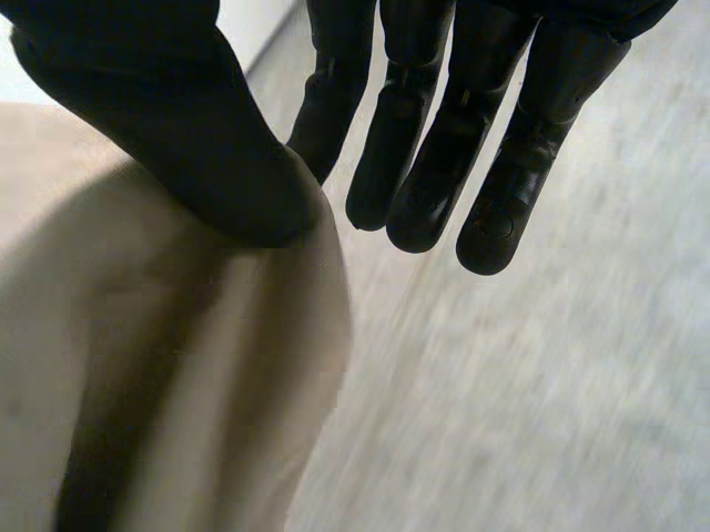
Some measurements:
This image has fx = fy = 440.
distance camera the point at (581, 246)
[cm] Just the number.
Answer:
60.0
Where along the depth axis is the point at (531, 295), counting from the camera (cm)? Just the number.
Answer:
58.7
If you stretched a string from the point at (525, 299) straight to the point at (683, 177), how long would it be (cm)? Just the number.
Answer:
28.8
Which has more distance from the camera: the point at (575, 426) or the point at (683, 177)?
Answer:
point at (683, 177)
